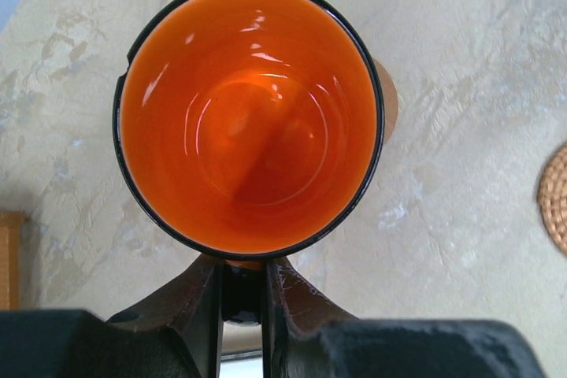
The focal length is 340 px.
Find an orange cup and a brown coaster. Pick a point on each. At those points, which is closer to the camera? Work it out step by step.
Orange cup: pixel (247, 127), depth ≈ 14.9 cm
Brown coaster: pixel (565, 187), depth ≈ 23.6 cm
Depths: 14.9 < 23.6
Closer to the camera: orange cup
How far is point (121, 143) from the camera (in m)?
0.107
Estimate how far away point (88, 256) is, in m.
0.270
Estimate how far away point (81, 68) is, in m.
0.270
